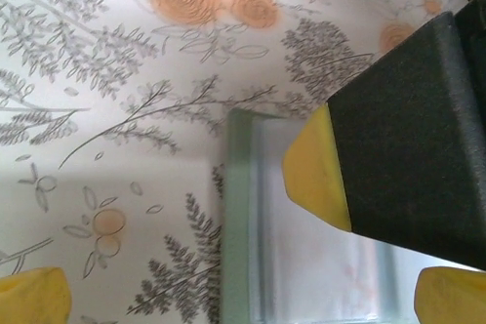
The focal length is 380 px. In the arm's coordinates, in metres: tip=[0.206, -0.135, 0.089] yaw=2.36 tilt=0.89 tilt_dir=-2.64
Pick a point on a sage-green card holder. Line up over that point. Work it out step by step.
Sage-green card holder: at (301, 276)
Where the gripper would land: (195, 290)
Error right in the picture ≈ 0.047 m
Error up in the picture ≈ 0.005 m
Picture right, in the arm's axes = (cos(yaw), sin(yaw)) = (cos(2.36), sin(2.36)) = (-0.710, 0.704)
Picture up, in the arm's axes = (-sin(yaw), cos(yaw)) = (-0.704, -0.710)
Move = error right · picture right + error up · picture up = 0.047 · (-0.710, 0.704) + 0.005 · (-0.704, -0.710) = (-0.037, 0.030) m
Target = tip + move = (0.206, -0.135) + (-0.037, 0.030) = (0.169, -0.105) m
Distance to move = √((-0.037)² + 0.030²) = 0.048 m
Lined up before moving (within 0.02 m)? 0.048 ≥ 0.02, so no
